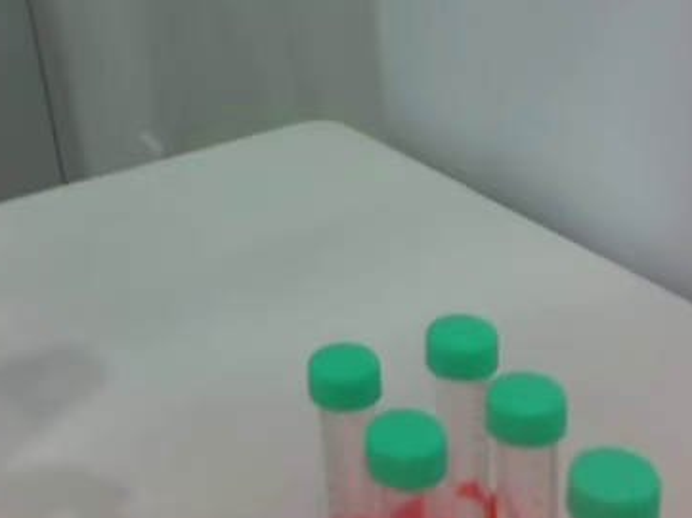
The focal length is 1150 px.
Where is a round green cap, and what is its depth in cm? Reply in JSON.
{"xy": [524, 417], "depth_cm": 37.3}
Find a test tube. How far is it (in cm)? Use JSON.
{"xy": [614, 490], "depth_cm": 32.7}
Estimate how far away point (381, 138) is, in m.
0.948
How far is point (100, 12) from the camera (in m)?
1.570
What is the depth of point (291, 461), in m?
0.530
